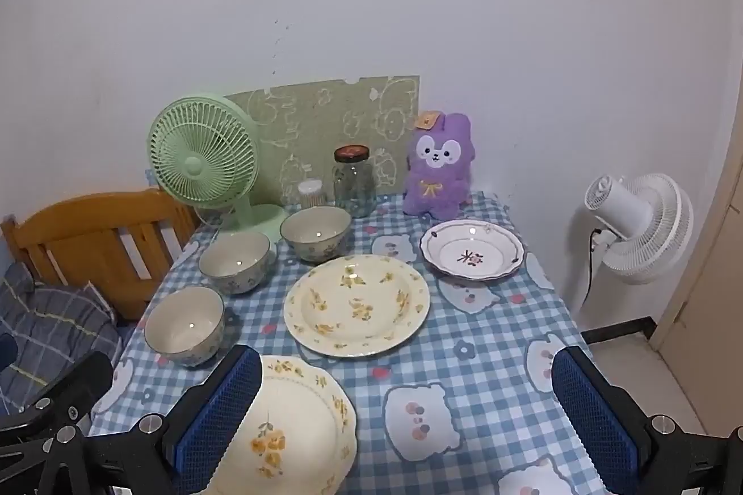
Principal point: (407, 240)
Q: Camera-frame coordinates of the purple plush toy (x forward, y left, z up), in centimetres?
A: [68.1, -6.4, 12.9]
